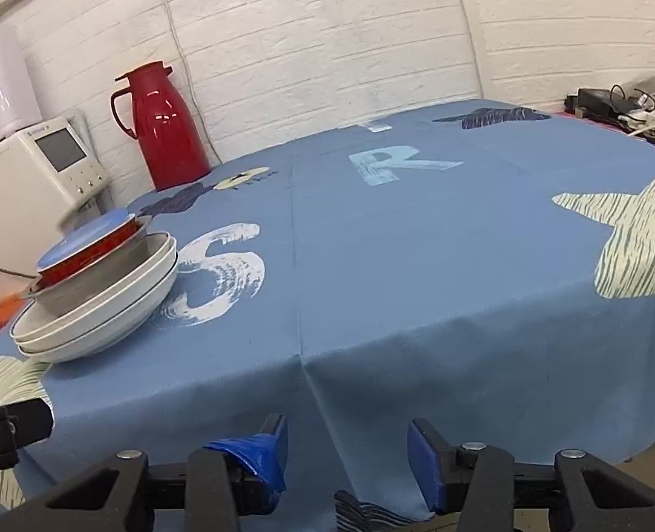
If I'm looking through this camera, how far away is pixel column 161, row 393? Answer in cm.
around 26.4 centimeters
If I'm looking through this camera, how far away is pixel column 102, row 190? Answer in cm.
around 105.9 centimeters
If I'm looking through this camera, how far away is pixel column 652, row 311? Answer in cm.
around 24.3 centimeters
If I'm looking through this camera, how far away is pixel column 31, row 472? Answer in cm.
around 27.2 centimeters
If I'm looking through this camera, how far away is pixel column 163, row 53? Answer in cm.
around 95.5 centimeters
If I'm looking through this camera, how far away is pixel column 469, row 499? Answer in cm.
around 6.9 centimeters
